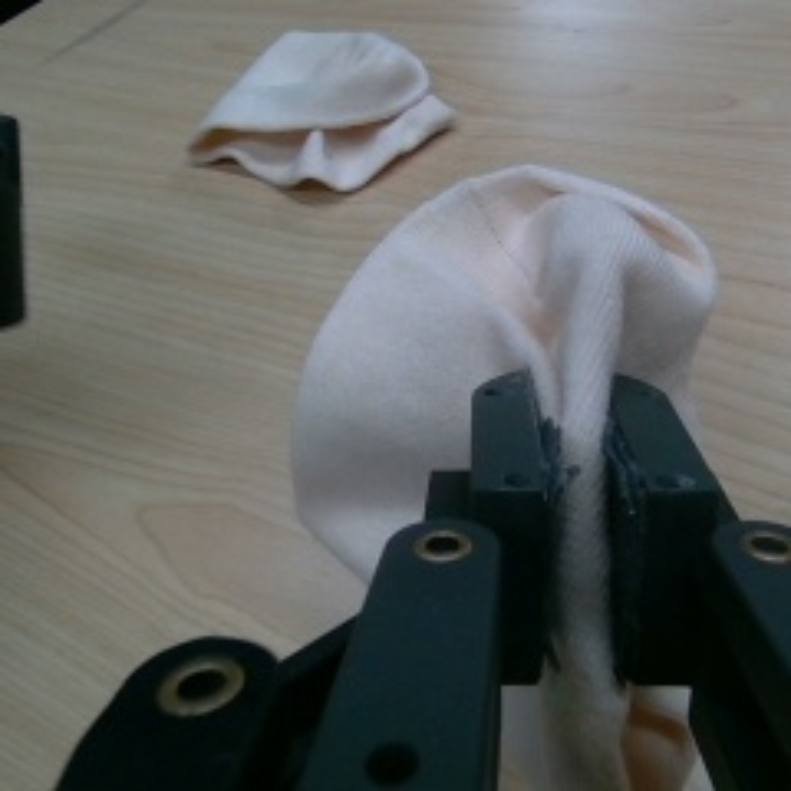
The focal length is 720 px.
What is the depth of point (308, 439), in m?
0.105
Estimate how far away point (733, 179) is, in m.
0.236
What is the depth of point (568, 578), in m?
0.082
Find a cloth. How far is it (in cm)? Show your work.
Location: (331, 107)
Endpoints: (217, 106), (454, 116)
Apparent size = √((454 − 217)² + (116 − 106)²) = 237 px
True size ≈ 9.3 cm
Distance = focal length × true size ÷ apparent size = 720 × 9.3 ÷ 237 = 28.3 cm
